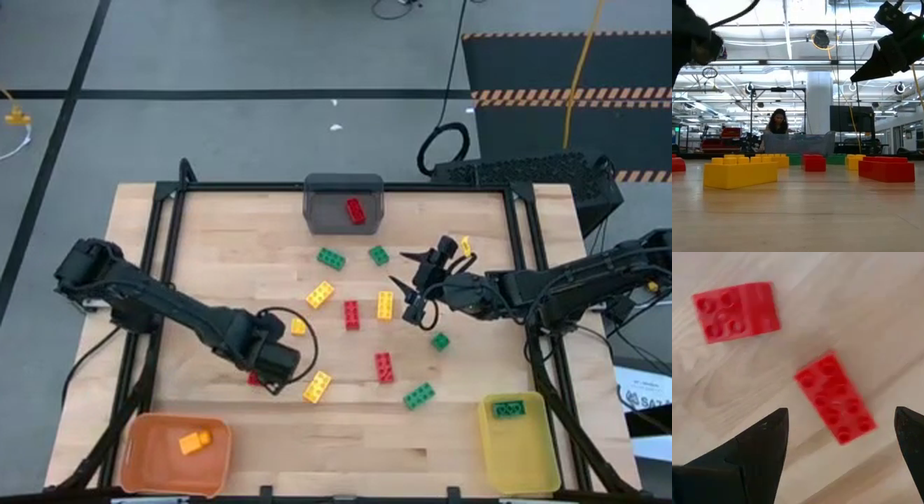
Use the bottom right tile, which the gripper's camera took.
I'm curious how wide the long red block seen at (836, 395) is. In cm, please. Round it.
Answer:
3 cm
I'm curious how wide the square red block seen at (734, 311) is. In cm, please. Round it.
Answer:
3 cm
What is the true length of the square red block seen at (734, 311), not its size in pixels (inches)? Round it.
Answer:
2 in
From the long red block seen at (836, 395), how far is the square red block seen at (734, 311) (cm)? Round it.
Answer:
9 cm
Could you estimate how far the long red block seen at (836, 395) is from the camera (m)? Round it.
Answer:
0.16 m
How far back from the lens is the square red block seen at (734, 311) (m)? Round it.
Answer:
0.14 m
